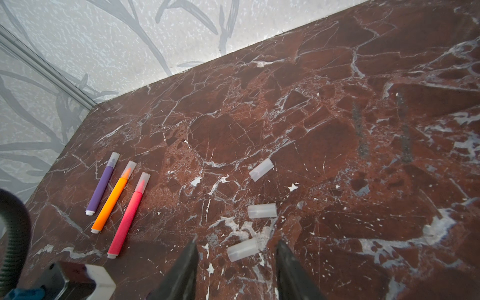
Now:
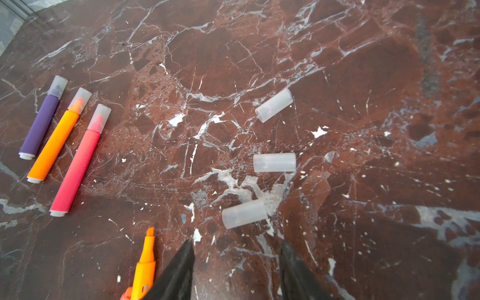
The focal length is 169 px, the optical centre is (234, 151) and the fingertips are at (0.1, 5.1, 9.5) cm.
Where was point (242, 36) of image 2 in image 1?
[240, 119]
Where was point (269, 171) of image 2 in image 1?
[260, 217]
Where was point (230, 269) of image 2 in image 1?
[234, 293]
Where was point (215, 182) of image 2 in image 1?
[223, 227]
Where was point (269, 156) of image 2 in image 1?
[258, 206]
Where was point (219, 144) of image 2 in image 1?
[225, 198]
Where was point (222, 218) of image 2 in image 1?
[227, 254]
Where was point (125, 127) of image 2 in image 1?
[160, 188]
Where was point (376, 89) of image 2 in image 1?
[329, 155]
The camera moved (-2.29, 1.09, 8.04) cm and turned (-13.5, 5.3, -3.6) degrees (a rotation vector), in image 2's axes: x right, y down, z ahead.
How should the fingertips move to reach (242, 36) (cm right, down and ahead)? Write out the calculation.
Same point in image 1: (240, 119)
Lens distortion: small, but non-square pixels can throw off triangulation
Estimated depth ≈ 22.5 cm
Right of the camera ≈ 1.1 cm
Down from the camera ≈ -14.3 cm
From the fingertips = (right, down, depth) − fingertips = (1.1, -14.3, 22.5) − (0.1, 5.1, 9.5) = (1.0, -19.4, 13.0) cm
Between the fingers? no
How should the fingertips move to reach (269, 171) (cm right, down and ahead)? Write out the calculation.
Same point in image 1: (260, 217)
Lens distortion: small
With the camera's turn undone = (260, 217) rotated by (13.5, -5.3, 3.6) degrees = (240, 175)
Disparity in x = 240 − 269 = -29 px
Pixels from centre = 240 − 234 = 6 px
Depth = (focal length × move right − pixels from centre × move ahead) ÷ disparity = (169 × (-2.29) − 6 × 8.04) ÷ (-29) = (-387.01 − 48.24) ÷ (-29) = -435.25 ÷ (-29) = 15.0 cm
Right of the camera = (x − centre x) × depth ÷ focal length = (269 − 234) × 15.0 ÷ 169 = 3.1 cm
Down from the camera = (y − centre y) × depth ÷ focal length = (171 − 151) × 15.0 ÷ 169 = 1.8 cm
From the fingertips = (right, down, depth) − fingertips = (3.1, 1.8, 15.0) − (0.1, 5.1, 9.5) = (3.0, -3.3, 5.5) cm
Between the fingers? no
